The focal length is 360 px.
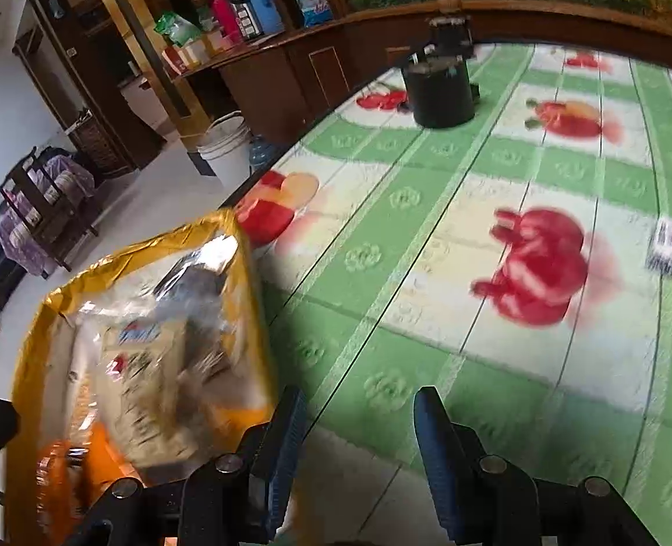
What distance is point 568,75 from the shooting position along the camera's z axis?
1.020ft

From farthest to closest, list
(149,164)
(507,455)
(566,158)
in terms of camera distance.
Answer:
1. (149,164)
2. (566,158)
3. (507,455)

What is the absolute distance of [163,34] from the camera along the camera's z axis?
1.388 metres

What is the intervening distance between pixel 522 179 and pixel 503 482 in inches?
8.40

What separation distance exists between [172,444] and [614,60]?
62.0cm

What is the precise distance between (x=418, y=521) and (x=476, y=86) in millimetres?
343

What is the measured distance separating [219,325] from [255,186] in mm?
143

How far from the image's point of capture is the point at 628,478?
9.0cm

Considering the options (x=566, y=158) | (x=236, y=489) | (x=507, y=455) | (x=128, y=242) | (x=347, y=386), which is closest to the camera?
(x=236, y=489)

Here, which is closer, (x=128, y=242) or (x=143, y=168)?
(x=128, y=242)

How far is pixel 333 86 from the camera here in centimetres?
131.0

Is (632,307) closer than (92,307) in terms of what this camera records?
Yes

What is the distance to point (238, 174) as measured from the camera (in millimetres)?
1796

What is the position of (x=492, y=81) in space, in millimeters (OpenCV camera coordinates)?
(173, -224, 338)

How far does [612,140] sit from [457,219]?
173 millimetres

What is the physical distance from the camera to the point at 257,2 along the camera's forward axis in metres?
1.206

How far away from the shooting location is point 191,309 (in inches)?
7.98

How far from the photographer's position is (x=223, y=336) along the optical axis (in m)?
0.187

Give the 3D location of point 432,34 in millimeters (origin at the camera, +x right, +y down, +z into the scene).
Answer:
(132, -348, 420)

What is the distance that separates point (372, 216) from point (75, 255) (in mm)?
3249

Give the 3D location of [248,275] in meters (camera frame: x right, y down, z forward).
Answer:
(-0.051, 0.001, 0.204)

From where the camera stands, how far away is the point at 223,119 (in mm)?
1835
